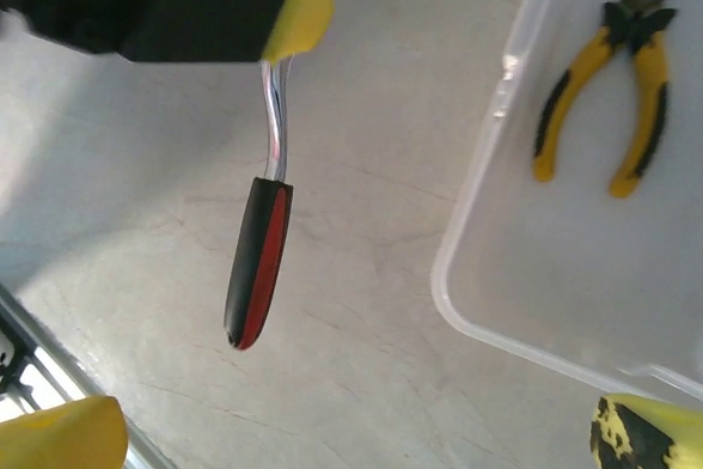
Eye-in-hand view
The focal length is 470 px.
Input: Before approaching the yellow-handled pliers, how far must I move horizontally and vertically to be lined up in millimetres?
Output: 142 mm right and 68 mm up should do it.
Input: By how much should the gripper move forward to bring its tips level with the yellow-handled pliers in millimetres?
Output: About 193 mm along the axis.
